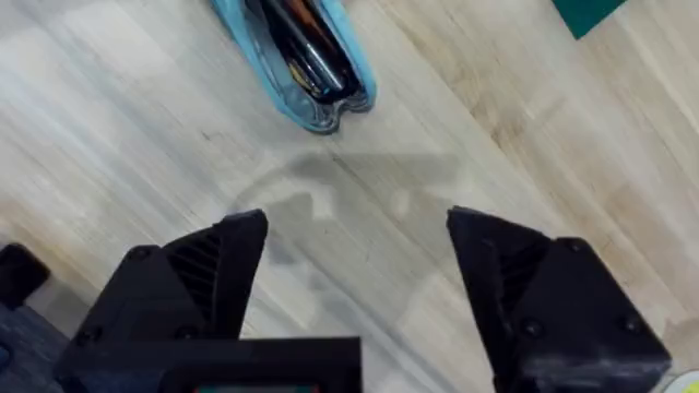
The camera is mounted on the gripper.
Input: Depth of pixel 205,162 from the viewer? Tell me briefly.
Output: From the viewpoint of this photo, pixel 205,162 is 39.0 cm away.
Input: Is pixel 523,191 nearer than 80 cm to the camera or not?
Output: Yes.
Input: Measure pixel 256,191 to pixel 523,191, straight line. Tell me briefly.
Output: The segment joining pixel 256,191 and pixel 523,191 has a length of 28.3 cm.
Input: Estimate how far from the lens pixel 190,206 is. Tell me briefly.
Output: The camera sees pixel 190,206 at a depth of 39.3 cm.
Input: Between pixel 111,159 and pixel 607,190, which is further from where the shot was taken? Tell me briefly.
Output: For pixel 607,190 versus pixel 111,159, the deeper object is pixel 607,190.
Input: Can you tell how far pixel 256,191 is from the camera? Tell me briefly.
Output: From the viewpoint of this photo, pixel 256,191 is 39.9 cm away.
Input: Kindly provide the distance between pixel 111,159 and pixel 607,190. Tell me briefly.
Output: Straight-line distance, pixel 111,159 to pixel 607,190: 51.7 cm.
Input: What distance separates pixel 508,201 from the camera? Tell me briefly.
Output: Measured from the camera, pixel 508,201 is 43.2 cm away.
